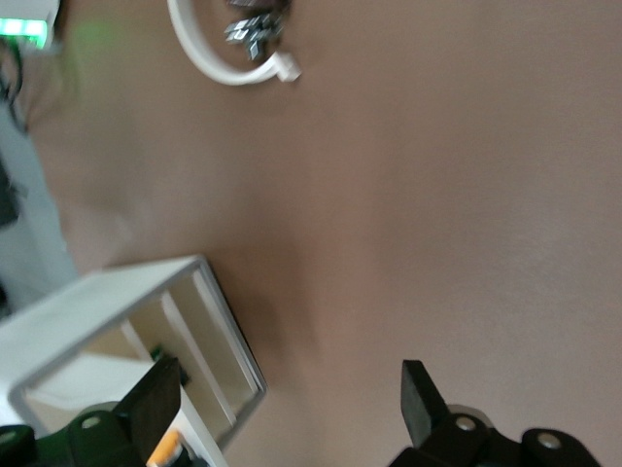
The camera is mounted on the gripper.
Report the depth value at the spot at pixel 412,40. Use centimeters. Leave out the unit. 32.4
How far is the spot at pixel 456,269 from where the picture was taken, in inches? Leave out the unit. 15.5
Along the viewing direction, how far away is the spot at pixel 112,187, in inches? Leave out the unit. 25.3
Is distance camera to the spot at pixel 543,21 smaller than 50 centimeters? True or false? true
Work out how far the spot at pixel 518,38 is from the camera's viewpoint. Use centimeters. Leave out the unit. 28.8
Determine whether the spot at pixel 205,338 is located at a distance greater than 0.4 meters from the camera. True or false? true
